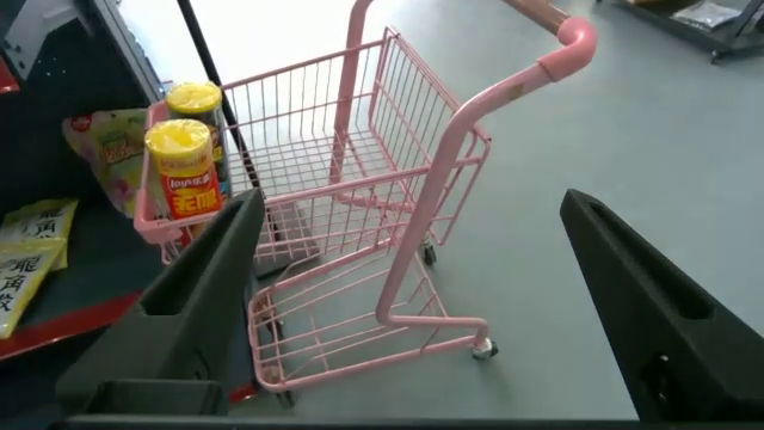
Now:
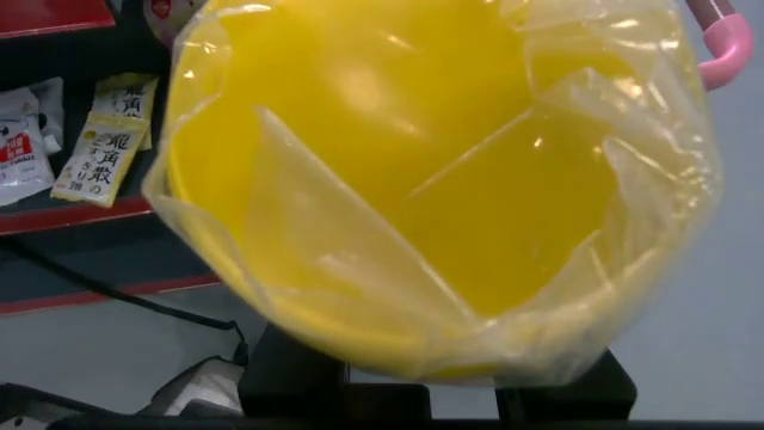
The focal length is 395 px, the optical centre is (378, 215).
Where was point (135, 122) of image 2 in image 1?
[48, 242]
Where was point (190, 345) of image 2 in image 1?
out of view
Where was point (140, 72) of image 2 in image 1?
[57, 197]
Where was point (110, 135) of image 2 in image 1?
[15, 261]
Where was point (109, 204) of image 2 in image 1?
[7, 335]
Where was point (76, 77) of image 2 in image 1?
out of view
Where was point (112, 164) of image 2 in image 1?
[16, 289]
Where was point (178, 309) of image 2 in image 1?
out of view
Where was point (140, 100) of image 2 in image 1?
[55, 222]
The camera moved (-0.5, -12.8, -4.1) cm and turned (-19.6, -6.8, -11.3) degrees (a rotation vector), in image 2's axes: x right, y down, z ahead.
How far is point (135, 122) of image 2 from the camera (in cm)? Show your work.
In image 1: (48, 242)
Lens distortion: small
Without the rotation = (48, 242) rotated by (19.6, 6.8, 11.3) degrees = (118, 48)
Shift in y = 48 - 122 = -74 px
Pixels from centre = 48 - 215 = -167 px
Depth = (focal length * move down - pixels from centre * move ahead) / shift = (395 * (-12.8) - (-167) * (-4.1)) / (-74) = (-5056 - 684.7) / (-74) = -5740.7 / (-74) = 77.6 cm
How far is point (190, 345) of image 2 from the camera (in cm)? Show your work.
In image 1: out of view, so can't triangulate
Estimated depth: about 114.9 cm
